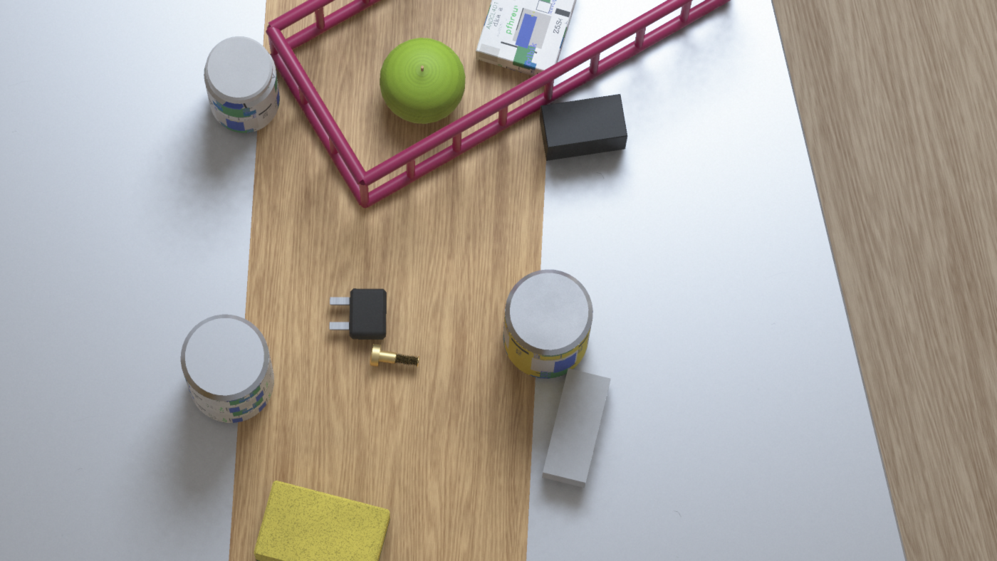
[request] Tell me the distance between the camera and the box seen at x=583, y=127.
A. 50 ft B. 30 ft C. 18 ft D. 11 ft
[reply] D.
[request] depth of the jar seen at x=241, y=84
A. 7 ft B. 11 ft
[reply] B.
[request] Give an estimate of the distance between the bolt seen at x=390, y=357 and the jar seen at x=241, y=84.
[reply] 1 ft
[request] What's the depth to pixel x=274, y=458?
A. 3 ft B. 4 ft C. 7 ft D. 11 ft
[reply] D.
